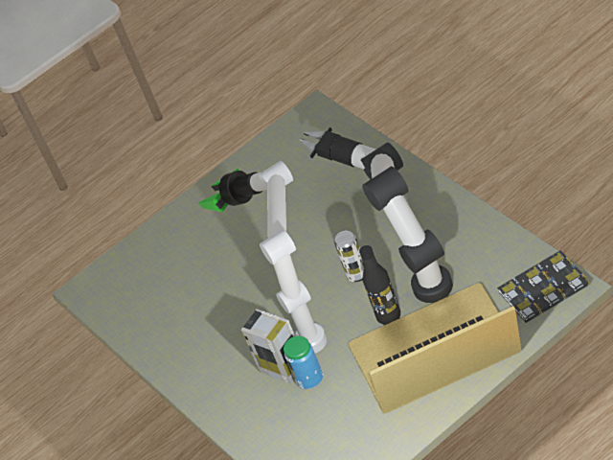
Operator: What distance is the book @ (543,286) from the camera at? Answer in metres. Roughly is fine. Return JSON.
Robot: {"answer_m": 4.4}
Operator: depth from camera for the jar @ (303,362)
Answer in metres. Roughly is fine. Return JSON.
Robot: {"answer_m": 4.3}
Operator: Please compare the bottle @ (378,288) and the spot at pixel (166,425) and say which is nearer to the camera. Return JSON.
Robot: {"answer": "bottle @ (378,288)"}
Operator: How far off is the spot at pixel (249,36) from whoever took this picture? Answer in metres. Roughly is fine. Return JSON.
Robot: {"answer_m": 6.3}
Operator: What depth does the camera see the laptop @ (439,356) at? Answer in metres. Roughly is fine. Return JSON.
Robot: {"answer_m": 4.1}
